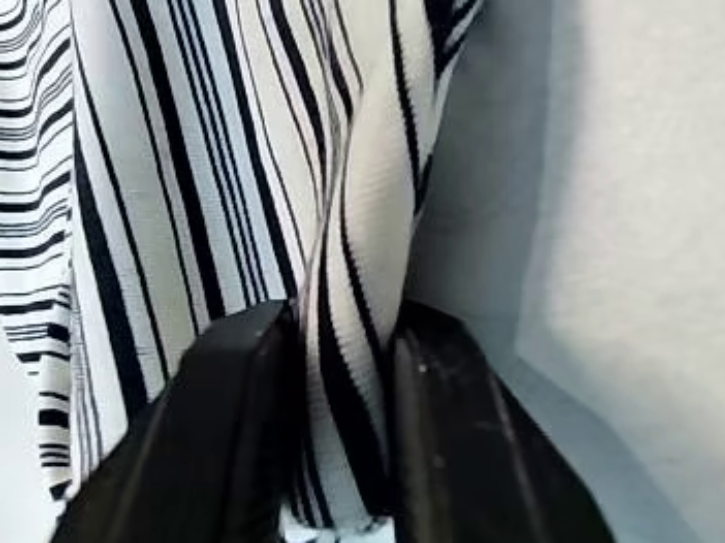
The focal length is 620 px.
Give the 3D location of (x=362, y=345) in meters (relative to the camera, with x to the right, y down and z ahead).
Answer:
(0.000, 0.010, 0.081)

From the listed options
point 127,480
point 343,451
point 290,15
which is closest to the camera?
point 127,480

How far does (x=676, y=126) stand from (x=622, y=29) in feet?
0.048

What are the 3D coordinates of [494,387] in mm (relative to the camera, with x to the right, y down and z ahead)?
(15, 13, 70)

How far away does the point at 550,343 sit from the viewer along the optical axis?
3.35 inches

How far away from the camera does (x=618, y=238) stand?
80mm

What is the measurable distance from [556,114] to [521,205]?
0.042ft

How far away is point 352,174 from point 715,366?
4.9cm

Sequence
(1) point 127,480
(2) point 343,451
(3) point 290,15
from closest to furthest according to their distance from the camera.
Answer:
1. (1) point 127,480
2. (2) point 343,451
3. (3) point 290,15

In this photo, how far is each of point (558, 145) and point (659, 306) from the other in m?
0.025

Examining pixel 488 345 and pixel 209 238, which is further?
pixel 209 238

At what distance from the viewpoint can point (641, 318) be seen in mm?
77

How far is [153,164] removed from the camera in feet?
0.452

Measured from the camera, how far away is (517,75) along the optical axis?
0.088 meters

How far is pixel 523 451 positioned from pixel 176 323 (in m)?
0.085

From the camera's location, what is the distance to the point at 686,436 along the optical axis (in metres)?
0.073

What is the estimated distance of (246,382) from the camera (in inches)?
2.76

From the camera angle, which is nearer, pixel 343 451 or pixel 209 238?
pixel 343 451

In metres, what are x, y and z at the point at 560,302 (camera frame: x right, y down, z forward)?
(0.027, 0.004, 0.084)

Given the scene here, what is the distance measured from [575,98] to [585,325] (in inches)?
1.18

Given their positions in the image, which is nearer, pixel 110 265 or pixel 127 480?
pixel 127 480

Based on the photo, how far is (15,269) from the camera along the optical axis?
8.00 inches

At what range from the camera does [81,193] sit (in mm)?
142
